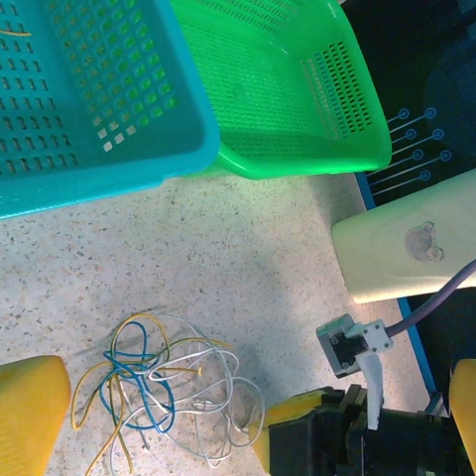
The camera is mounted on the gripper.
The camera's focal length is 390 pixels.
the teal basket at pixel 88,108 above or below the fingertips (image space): above
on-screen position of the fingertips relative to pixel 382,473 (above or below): above
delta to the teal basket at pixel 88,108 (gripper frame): 13.1cm left, 2.7cm up and 23.7cm forward
